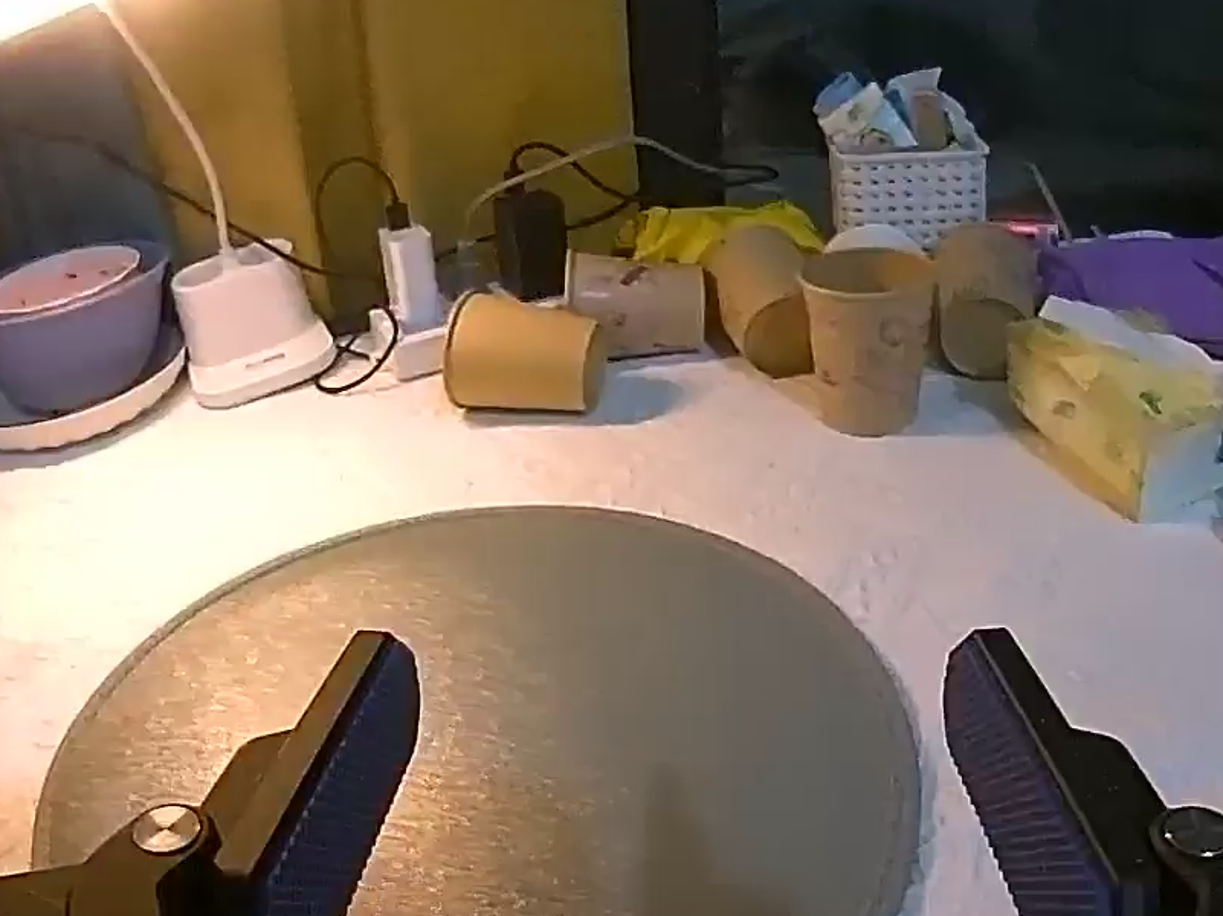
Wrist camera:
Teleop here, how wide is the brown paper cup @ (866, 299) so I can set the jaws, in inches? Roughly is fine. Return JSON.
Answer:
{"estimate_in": 2}
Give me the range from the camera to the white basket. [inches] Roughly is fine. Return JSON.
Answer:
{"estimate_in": 23}
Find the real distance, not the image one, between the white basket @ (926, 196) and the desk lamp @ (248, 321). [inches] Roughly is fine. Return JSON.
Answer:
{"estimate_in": 18}
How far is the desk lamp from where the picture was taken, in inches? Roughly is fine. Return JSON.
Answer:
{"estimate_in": 23}
